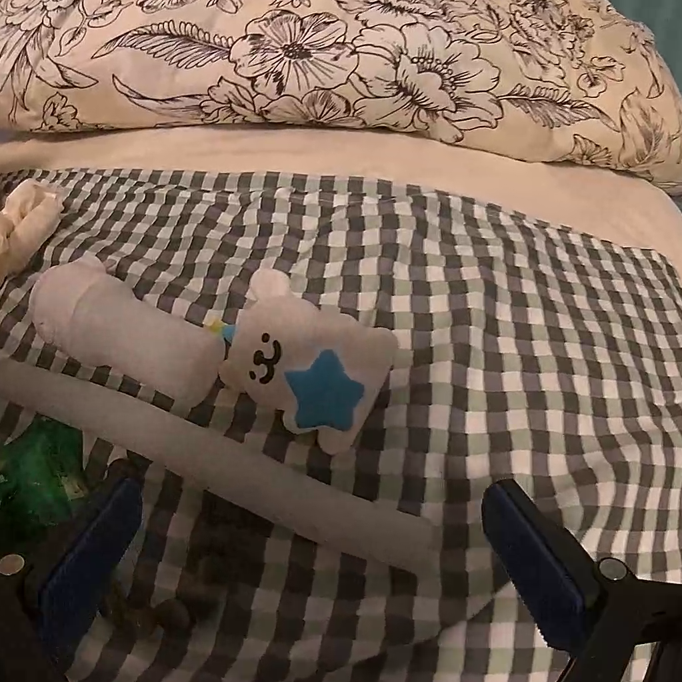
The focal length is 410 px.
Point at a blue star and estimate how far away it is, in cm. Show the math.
Location: (327, 395)
Edge pixels: (318, 355), (335, 428)
Apparent span = sqrt((335 - 318)^2 + (428 - 355)^2) = 75 px
Physical span: about 2.6 cm
Depth = focal length * physical span / apparent span = 410 * 2.6 / 75 = 14.2 cm
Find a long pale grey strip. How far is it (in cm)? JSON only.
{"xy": [238, 473], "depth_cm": 14.5}
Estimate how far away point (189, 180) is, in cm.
26.7
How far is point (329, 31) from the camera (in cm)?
25.9
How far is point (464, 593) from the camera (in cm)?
12.0
